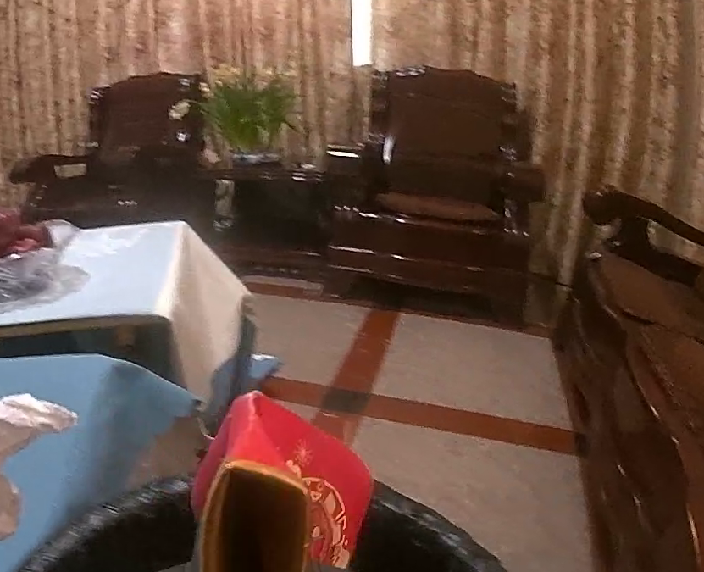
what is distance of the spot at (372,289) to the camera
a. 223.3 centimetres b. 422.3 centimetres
a
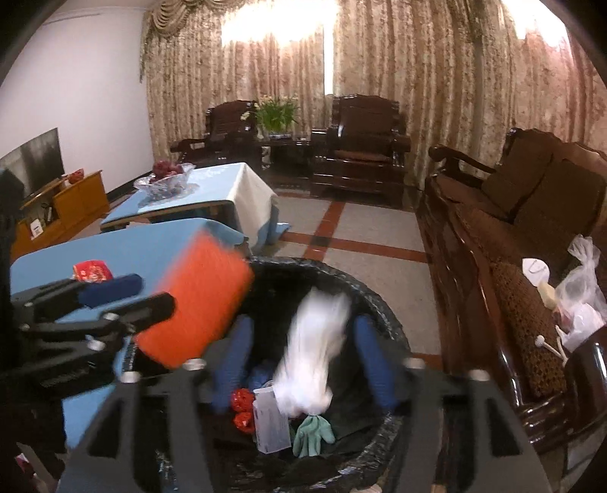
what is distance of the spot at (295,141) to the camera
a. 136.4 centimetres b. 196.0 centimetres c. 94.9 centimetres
b
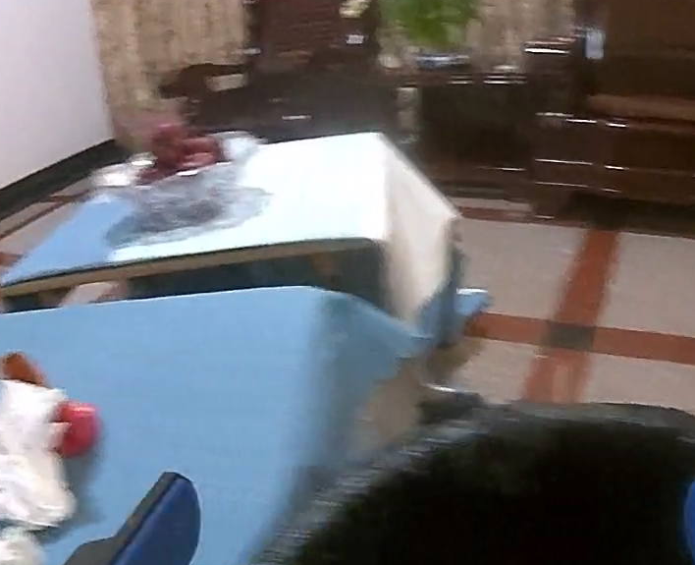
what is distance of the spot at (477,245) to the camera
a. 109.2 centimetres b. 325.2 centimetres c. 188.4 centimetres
c
